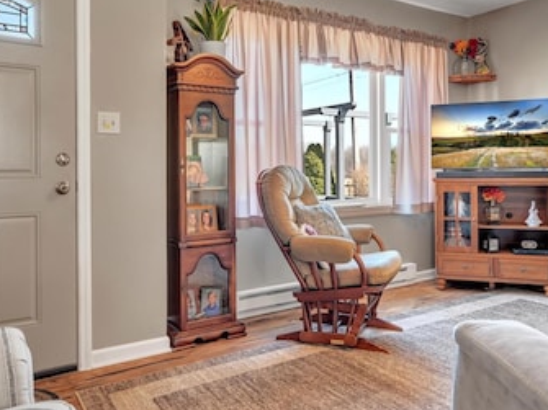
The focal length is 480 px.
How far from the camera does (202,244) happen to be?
3.07m

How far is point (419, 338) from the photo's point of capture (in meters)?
2.98

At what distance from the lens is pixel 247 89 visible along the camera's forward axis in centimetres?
347

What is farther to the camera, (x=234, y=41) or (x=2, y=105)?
(x=234, y=41)

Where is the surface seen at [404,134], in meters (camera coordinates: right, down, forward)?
(1.19, -0.64, 4.25)

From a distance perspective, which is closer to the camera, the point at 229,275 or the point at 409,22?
the point at 229,275

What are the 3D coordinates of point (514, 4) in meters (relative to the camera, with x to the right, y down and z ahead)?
(2.28, -1.90, 4.33)

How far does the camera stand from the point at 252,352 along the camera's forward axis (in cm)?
288

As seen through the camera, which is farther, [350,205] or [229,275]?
[350,205]

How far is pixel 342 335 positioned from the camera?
291 cm

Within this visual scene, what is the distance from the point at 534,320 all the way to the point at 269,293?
187 centimetres

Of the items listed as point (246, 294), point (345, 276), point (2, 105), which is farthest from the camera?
point (246, 294)

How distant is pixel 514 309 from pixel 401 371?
152cm

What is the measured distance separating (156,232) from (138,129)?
0.61 m

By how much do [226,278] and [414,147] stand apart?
2157mm

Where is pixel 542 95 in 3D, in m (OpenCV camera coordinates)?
(2.43, -0.99, 4.17)

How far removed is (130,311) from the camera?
9.38 feet

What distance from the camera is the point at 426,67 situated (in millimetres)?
4371

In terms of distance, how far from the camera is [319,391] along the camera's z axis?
233 cm

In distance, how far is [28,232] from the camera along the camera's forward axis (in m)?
2.58

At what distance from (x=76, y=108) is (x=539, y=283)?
371 cm

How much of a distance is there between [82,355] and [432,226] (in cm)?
321

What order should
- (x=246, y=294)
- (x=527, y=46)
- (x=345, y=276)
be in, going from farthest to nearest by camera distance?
(x=527, y=46), (x=246, y=294), (x=345, y=276)
